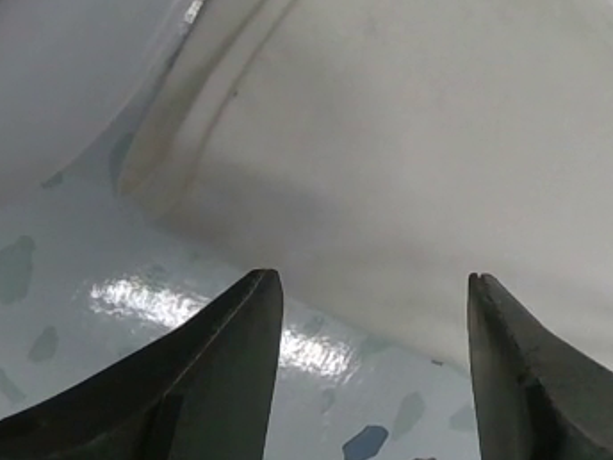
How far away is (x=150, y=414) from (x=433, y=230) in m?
0.142

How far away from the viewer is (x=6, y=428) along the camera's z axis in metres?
0.077

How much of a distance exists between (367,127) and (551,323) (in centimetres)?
10.2

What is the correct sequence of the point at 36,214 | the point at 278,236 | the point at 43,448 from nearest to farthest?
the point at 43,448
the point at 36,214
the point at 278,236

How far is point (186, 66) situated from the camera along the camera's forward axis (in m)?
0.175

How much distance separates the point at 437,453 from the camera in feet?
0.780

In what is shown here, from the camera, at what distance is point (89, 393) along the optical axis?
0.293ft

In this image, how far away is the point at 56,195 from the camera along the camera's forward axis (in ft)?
0.577

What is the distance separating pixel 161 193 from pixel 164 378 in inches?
3.77

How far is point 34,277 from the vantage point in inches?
7.10

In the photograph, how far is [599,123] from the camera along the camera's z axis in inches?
8.56

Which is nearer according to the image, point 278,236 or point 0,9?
point 0,9

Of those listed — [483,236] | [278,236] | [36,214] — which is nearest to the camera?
[36,214]

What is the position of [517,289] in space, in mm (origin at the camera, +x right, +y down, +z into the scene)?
(71, 20, 227)

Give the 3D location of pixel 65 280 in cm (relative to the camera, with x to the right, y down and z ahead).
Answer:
(-5.9, 1.2, 18.3)

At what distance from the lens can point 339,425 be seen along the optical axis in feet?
0.726

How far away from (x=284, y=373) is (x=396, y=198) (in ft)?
0.199

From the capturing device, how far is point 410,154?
200 mm

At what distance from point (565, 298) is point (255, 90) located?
0.431ft

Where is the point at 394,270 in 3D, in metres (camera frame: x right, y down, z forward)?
(0.027, 0.012, 0.211)

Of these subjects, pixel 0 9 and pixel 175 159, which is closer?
pixel 0 9

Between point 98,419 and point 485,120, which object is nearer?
point 98,419
